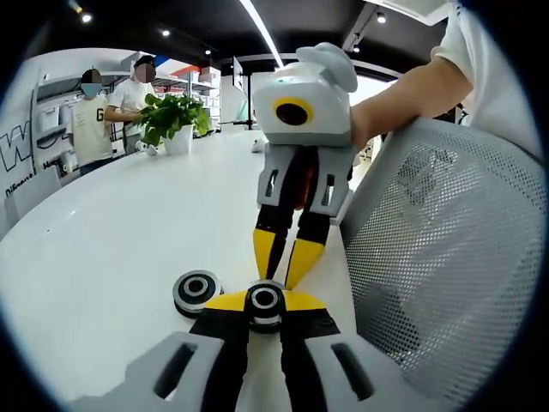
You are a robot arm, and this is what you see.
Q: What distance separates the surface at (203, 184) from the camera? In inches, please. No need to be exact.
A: 15 in
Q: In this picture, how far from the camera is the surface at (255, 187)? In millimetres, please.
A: 360 mm
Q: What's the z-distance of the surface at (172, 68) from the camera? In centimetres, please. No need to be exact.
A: 268 cm
